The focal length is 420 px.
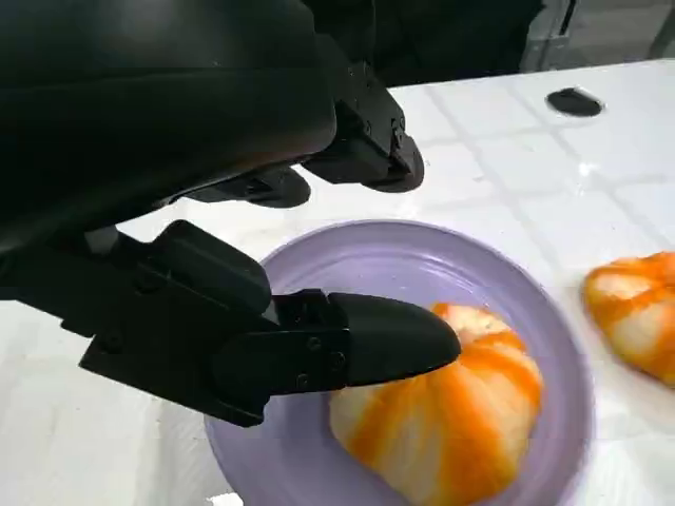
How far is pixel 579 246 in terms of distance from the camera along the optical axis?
1.003 feet

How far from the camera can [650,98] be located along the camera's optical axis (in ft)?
1.50

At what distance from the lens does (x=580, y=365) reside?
21.5 cm

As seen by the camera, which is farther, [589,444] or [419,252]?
[419,252]

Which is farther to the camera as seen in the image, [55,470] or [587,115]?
[587,115]

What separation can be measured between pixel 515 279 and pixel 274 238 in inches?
6.78

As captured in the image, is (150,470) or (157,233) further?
(157,233)

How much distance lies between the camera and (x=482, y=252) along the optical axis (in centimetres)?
27.2

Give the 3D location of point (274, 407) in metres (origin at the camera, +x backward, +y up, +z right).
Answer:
(-0.221, -0.082, -0.036)

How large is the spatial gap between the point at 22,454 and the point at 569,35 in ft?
2.88

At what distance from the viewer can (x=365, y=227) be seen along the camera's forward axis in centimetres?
28.6

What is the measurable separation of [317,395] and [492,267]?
0.14m

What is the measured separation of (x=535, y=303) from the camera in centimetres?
24.8

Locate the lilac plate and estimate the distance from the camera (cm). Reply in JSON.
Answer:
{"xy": [550, 316], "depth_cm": 23.9}

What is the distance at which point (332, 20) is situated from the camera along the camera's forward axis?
0.60 meters

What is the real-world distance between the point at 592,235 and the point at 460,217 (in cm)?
9.9

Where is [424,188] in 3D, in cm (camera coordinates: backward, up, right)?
(-35.6, 5.7, 7.0)

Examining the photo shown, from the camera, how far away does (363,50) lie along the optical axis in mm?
632
